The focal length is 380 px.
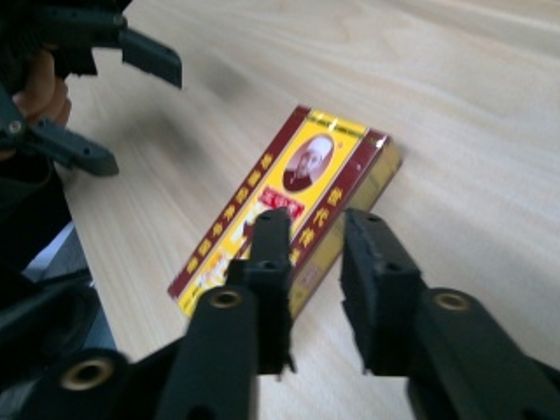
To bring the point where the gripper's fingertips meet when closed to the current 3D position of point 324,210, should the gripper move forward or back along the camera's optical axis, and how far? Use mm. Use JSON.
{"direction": "forward", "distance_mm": 55}

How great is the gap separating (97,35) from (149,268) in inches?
5.73

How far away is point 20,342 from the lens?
37.8 cm

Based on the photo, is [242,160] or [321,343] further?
[242,160]

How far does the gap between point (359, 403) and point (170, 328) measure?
0.115m

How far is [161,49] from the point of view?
22.8 centimetres

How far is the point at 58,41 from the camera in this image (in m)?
0.223

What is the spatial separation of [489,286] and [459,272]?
0.45 inches

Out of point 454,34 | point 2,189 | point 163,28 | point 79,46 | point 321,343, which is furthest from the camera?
point 163,28

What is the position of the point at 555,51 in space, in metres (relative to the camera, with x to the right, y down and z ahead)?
(0.121, -0.070, 0.167)

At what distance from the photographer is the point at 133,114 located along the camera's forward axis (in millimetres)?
344

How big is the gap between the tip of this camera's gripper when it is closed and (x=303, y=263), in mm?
57

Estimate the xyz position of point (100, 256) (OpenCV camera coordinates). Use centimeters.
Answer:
(-13.3, 3.4, 28.0)

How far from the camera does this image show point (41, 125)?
19.3cm

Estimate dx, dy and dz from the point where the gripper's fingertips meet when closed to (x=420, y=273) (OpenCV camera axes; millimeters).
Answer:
(18, 5, -42)

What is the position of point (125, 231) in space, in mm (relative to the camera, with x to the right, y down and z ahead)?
(-114, 16, 279)

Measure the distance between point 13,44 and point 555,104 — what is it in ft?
0.896

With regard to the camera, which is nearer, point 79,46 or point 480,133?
point 480,133

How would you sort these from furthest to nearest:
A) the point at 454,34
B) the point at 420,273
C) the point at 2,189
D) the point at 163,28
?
the point at 163,28 → the point at 2,189 → the point at 454,34 → the point at 420,273

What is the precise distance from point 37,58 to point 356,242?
24.5cm

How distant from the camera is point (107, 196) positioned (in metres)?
0.311

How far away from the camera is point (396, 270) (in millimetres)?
72

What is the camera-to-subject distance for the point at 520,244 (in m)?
0.143

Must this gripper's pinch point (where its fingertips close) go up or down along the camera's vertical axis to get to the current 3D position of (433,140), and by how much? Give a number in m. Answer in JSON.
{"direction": "up", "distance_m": 0.039}

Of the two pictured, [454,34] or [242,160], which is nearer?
[454,34]

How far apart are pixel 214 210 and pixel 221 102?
0.091 metres

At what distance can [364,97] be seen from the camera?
21.2cm
